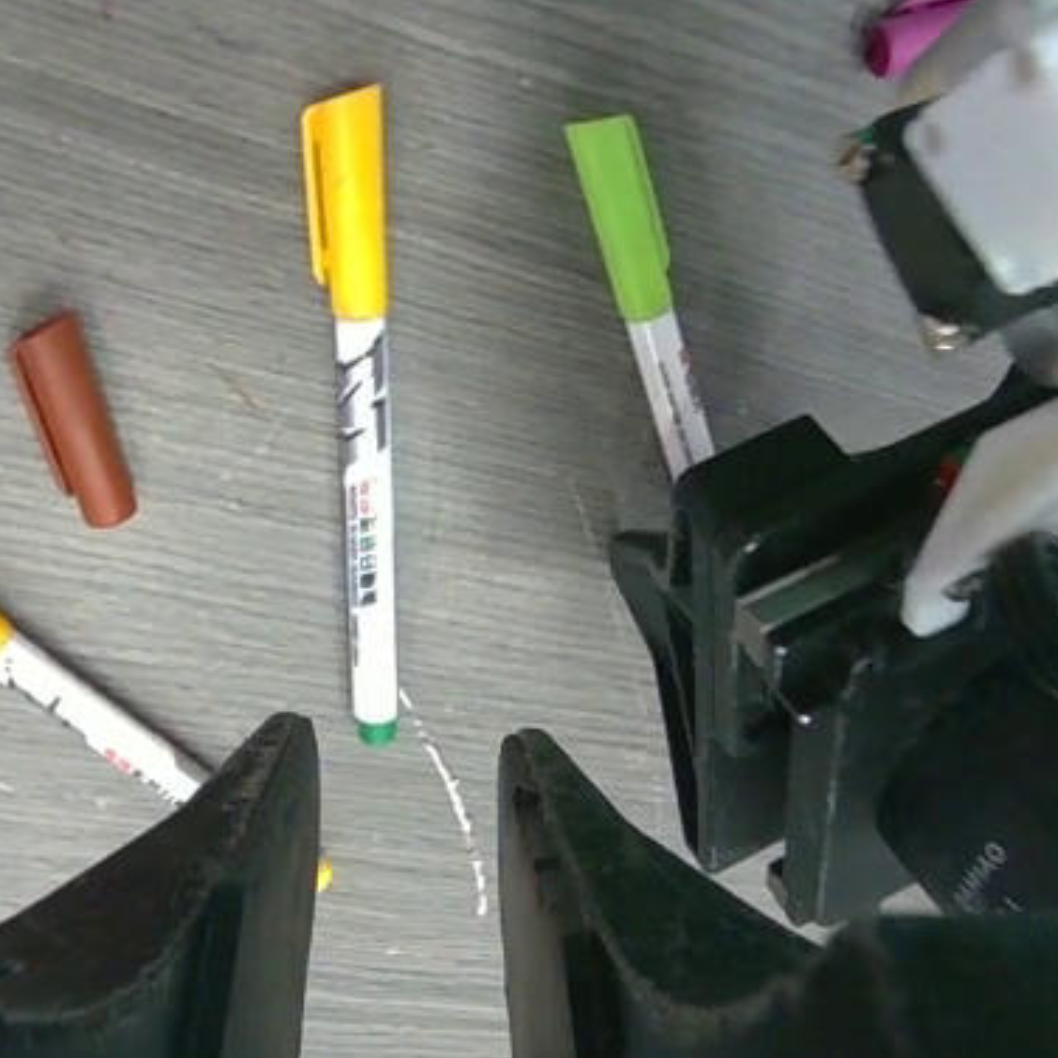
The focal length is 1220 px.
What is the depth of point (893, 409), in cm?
28.4
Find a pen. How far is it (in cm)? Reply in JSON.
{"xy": [344, 119], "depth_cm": 21.7}
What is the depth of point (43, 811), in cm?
28.0
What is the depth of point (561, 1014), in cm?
7.9
